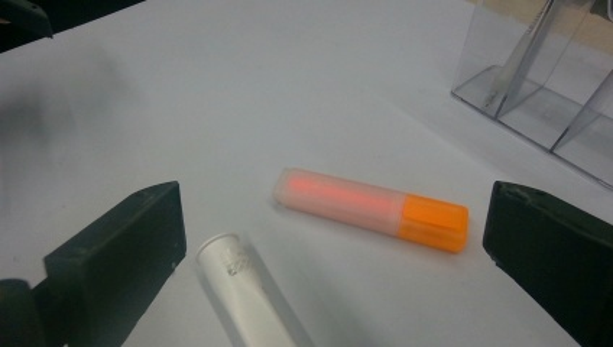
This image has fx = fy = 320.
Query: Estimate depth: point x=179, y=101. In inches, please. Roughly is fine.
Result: 11 in
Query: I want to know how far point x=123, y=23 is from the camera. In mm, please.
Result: 398 mm
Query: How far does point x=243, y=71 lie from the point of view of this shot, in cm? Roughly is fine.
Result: 31 cm
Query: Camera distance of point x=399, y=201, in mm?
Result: 181 mm
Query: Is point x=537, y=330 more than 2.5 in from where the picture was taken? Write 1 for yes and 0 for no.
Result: 1
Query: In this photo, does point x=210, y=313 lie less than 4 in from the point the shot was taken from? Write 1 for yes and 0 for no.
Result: 0
